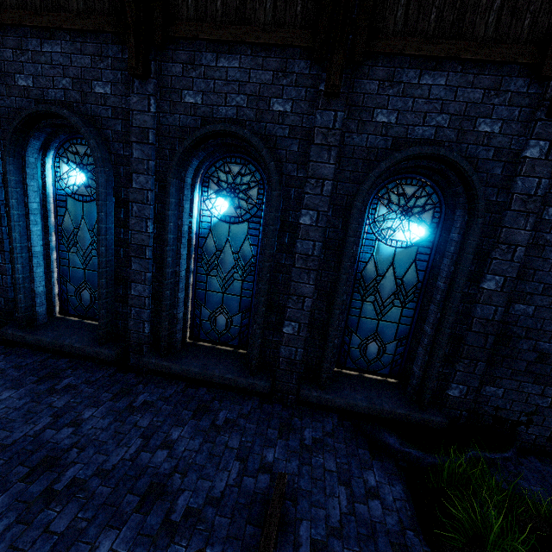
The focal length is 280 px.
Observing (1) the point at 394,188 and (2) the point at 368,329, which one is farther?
(2) the point at 368,329

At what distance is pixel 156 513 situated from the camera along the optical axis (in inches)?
126

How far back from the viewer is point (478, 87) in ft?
12.6

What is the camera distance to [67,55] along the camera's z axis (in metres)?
4.51

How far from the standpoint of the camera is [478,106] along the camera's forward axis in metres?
3.90

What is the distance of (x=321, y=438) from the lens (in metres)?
4.61

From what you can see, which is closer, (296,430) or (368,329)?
(296,430)

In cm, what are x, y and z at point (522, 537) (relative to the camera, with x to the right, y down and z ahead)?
(259, 275, 290)

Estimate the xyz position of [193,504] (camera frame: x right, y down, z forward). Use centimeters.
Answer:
(-100, 278, 335)

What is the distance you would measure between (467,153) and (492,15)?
170 centimetres

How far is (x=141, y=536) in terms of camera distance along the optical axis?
2979mm

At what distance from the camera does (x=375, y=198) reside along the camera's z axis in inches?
185

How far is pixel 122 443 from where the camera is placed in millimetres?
4023

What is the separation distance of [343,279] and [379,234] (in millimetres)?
1149

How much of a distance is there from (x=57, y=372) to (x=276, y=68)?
6.63 m

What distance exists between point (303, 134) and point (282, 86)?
75 cm

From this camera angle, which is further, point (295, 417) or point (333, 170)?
point (295, 417)

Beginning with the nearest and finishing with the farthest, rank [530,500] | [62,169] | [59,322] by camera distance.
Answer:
[530,500], [62,169], [59,322]

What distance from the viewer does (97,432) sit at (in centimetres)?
415

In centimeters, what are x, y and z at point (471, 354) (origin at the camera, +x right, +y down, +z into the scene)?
(325, 130, 459)

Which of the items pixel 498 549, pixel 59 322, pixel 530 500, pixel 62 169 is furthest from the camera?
pixel 59 322

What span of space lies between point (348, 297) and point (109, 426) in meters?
4.33

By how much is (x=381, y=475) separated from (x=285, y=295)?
10.1 feet
